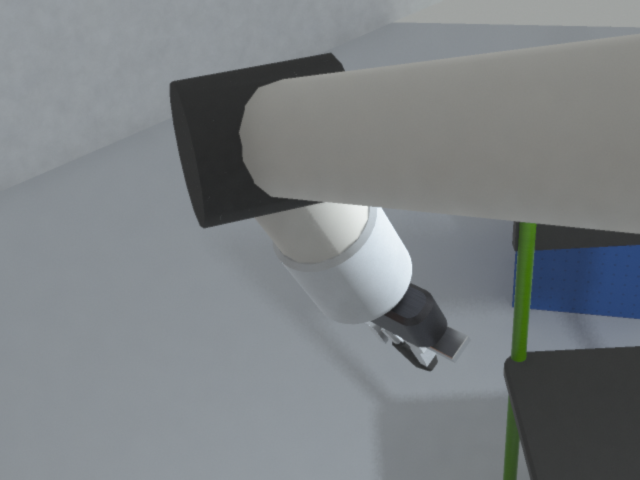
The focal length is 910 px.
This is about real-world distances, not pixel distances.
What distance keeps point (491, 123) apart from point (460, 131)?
1.4 centimetres

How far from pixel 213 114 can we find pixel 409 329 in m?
0.19

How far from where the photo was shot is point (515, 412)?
1564mm

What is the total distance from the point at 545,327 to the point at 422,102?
7.419 feet

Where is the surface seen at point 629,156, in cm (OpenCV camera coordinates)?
(7.6, -2.1, 22.4)

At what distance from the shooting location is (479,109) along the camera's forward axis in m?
0.27

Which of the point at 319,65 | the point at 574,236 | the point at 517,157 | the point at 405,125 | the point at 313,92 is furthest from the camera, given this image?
the point at 574,236

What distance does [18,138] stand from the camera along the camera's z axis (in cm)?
329.6

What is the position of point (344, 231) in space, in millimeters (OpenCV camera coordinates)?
(13, -4, 469)

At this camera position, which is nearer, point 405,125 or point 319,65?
point 405,125

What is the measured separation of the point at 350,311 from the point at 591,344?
2.02 m

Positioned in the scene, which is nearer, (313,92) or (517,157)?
(517,157)

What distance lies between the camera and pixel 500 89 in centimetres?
26.5

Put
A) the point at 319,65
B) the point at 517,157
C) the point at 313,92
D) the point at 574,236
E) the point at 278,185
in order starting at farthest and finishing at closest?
the point at 574,236 > the point at 319,65 > the point at 278,185 > the point at 313,92 > the point at 517,157

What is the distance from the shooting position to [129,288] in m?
2.75

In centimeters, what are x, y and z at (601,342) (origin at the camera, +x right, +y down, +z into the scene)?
(74.5, 27.1, 239.6)

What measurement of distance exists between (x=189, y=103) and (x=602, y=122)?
0.729 ft

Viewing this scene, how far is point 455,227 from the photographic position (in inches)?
114.78

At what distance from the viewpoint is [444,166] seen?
0.29 m

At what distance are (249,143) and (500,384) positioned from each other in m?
1.99

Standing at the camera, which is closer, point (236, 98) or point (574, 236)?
point (236, 98)

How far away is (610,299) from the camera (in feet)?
8.04

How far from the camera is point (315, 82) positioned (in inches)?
14.57
